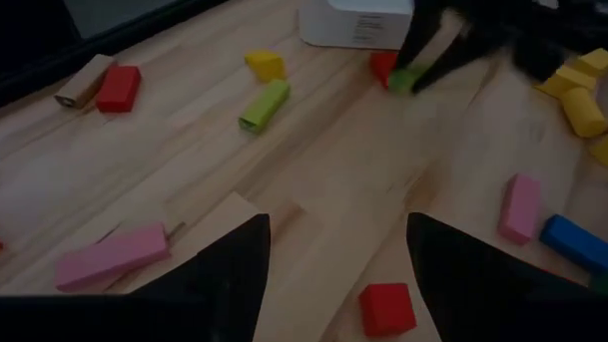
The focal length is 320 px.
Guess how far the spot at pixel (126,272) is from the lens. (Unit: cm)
The camera is 25.1 cm from the spot at pixel (126,272).
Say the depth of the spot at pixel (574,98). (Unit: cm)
About 39.4 cm from the camera.
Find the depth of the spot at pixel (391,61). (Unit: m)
The depth is 0.423 m.
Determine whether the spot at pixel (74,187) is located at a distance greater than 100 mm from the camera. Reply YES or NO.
YES.
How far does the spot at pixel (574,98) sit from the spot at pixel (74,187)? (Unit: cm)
Just about 56.4 cm.
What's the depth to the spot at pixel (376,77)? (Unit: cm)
Around 42.1 cm.
